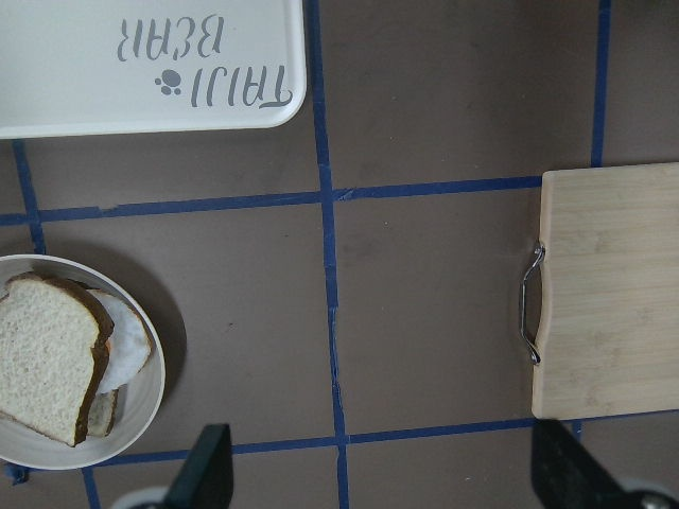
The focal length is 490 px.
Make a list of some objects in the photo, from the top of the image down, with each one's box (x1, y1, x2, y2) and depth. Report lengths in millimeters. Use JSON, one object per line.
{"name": "white plastic tray", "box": [0, 0, 307, 139], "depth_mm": 377}
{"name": "wooden cutting board", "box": [533, 163, 679, 419], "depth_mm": 449}
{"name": "white bowl", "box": [0, 254, 166, 470], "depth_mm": 450}
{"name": "sandwich", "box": [0, 273, 151, 446], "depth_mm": 387}

